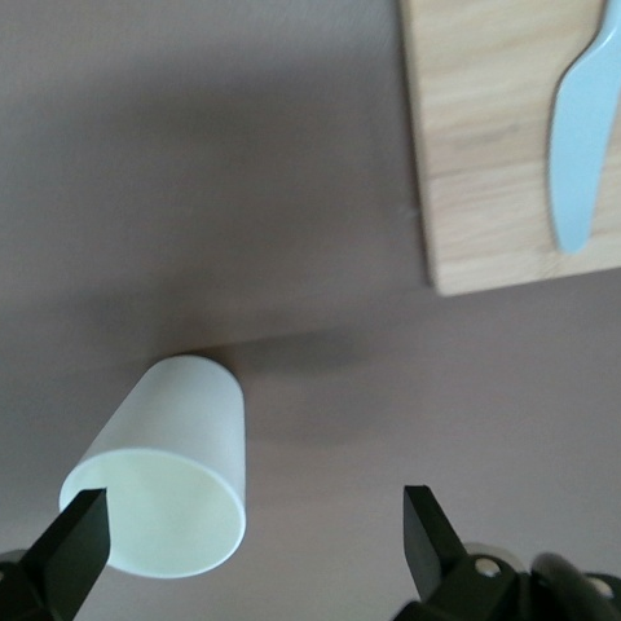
**Question:** Assuming grippers parked at each side edge of the image and the closer one picks things up, will the left gripper pick up the white cup?
**Answer:** yes

**Question:** To grab the white cup, should the gripper head left or right in the camera's view?
**Answer:** left

